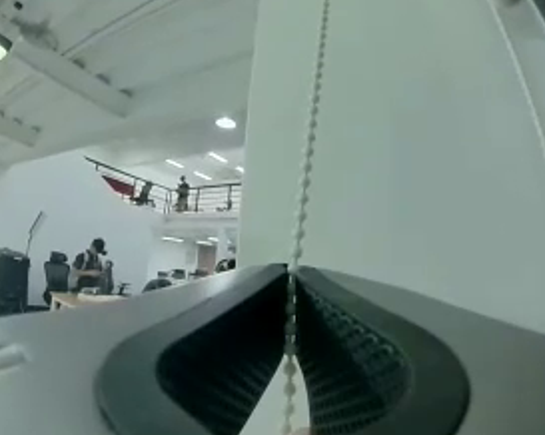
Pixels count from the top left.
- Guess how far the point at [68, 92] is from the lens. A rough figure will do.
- The camera sees the point at [68, 92] at a depth of 6 feet.
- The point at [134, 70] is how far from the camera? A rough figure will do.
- From where the picture was taken, the point at [134, 70] is about 6 feet away.
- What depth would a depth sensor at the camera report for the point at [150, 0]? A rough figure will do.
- From where the picture was taken, the point at [150, 0] is about 4 feet away.
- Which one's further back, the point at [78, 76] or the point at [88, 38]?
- For the point at [78, 76] versus the point at [88, 38], the deeper object is the point at [78, 76].
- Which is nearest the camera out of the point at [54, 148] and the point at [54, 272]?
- Of the two, the point at [54, 148] and the point at [54, 272], the one nearest the camera is the point at [54, 148].
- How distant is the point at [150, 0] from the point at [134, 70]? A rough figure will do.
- The straight-line distance between the point at [134, 70] and the point at [150, 0] is 2 feet.
